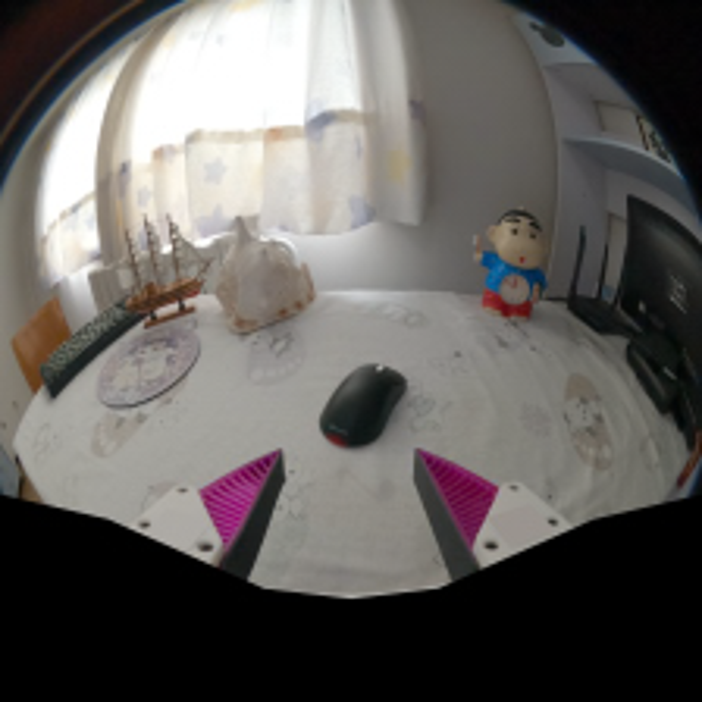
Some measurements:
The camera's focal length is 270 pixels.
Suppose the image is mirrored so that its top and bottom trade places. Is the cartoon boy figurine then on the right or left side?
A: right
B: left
A
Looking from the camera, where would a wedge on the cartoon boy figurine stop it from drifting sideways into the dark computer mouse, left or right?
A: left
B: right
A
